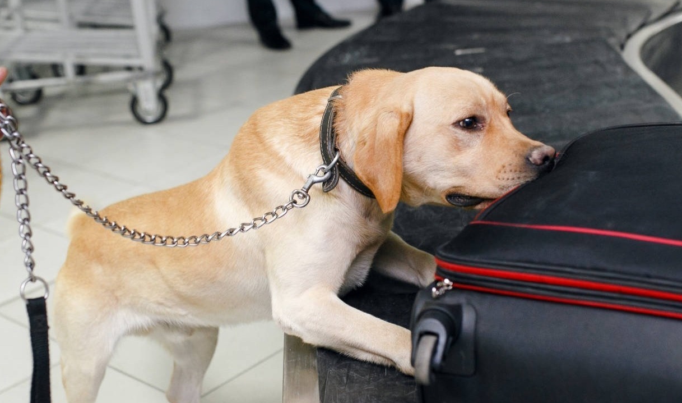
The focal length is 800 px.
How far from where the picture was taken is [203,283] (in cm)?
158

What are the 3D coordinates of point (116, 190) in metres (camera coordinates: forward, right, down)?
(3.60, -1.00, -0.05)

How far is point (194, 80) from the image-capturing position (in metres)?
5.38

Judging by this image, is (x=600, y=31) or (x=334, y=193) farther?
(x=600, y=31)

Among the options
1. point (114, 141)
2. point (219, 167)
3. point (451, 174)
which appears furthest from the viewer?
point (114, 141)

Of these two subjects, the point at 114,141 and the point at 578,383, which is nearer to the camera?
the point at 578,383

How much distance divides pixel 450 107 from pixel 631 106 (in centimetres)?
114

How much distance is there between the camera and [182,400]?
1901mm

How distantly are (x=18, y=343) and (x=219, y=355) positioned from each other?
2.14ft

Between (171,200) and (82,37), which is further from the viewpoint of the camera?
(82,37)

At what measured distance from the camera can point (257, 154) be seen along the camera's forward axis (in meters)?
1.54

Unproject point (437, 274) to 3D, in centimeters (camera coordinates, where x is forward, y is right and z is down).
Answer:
(105, 13, 9)

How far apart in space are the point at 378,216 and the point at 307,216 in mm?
131

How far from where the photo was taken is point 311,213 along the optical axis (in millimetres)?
1424

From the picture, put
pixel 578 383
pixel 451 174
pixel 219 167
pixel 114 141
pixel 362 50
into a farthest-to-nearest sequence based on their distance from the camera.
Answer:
pixel 114 141 > pixel 362 50 > pixel 219 167 > pixel 451 174 > pixel 578 383

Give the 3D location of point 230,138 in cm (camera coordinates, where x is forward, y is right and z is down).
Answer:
(416, -57, -32)

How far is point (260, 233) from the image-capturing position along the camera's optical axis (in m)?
1.48

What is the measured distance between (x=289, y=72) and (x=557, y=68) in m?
2.74

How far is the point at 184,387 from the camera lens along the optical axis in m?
1.89

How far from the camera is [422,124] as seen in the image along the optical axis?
4.48ft

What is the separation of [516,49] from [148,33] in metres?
2.15

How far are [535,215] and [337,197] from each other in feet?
1.49

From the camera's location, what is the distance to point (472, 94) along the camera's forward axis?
139 cm
